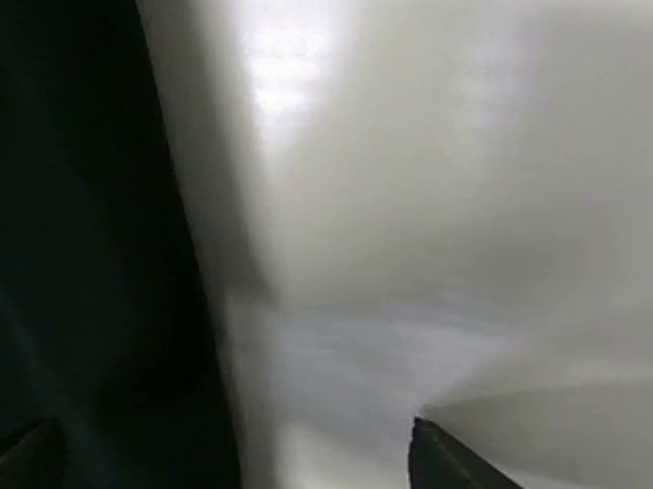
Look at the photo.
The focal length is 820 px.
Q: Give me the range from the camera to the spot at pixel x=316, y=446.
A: 0.162 m
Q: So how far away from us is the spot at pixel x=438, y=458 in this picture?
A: 0.123 m
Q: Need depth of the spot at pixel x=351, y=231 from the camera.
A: 0.129 m
